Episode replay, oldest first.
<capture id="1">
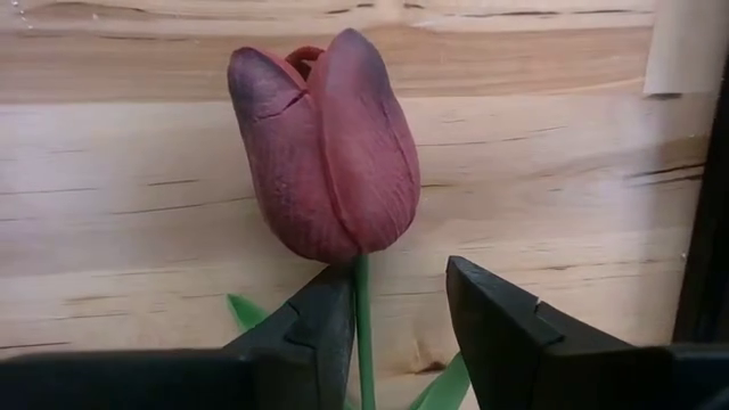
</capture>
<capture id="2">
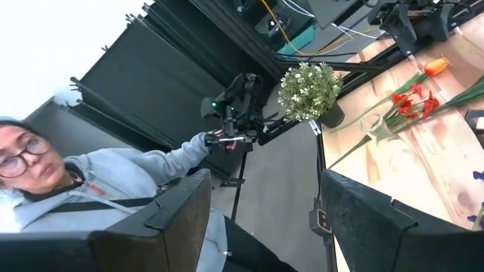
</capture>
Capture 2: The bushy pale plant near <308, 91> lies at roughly 644 millimetres from the camera.
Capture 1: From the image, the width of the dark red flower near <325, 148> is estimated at 35 millimetres.
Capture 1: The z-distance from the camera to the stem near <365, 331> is 111 millimetres.
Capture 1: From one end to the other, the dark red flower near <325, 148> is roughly 52 millimetres.
